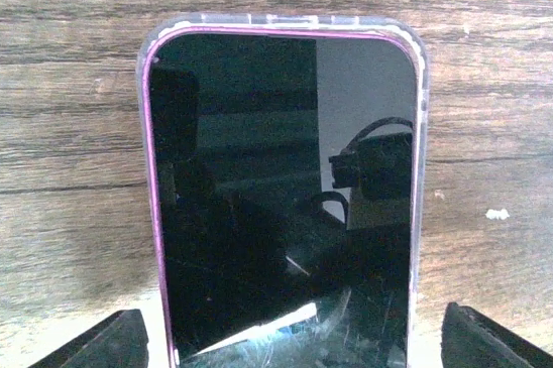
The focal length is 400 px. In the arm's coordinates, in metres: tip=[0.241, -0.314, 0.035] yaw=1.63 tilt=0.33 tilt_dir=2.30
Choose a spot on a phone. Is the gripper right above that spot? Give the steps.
Phone: pixel (284, 123)
Going straight down, the gripper lands at: (277, 296)
Offset right in the image ≈ 0.003 m
Offset up in the image ≈ 0.049 m
Image right, in the arm's axes = (cos(yaw), sin(yaw)) = (cos(1.63), sin(1.63)) = (-0.059, 0.998)
Image up, in the arm's axes = (-sin(yaw), cos(yaw)) = (-0.998, -0.059)
Move = offset right × image right + offset up × image up = 0.003 × (-0.059, 0.998) + 0.049 × (-0.998, -0.059) = (-0.049, 0.000) m
Goal = tip + move = (0.241, -0.314) + (-0.049, 0.000) = (0.192, -0.314) m
Distance to move = √((-0.049)² + 0.000²) = 0.049 m
Lined up (within 0.02 m)? 0.049 ≥ 0.02, so no
